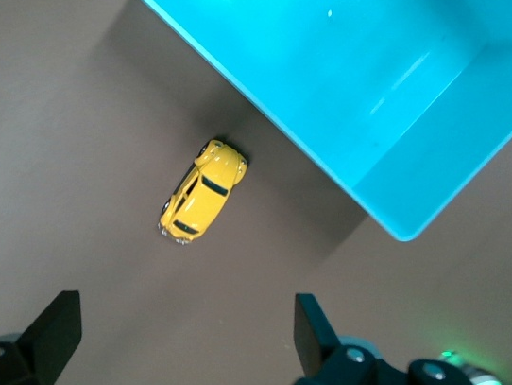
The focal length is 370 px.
> Swinging the camera right or left would put the turquoise bin located at (x=373, y=46) farther from the centre of view. Which is it?
Left.
> To approach the turquoise bin located at (x=373, y=46), should a gripper at the image's centre head left or right in the picture?
Right.
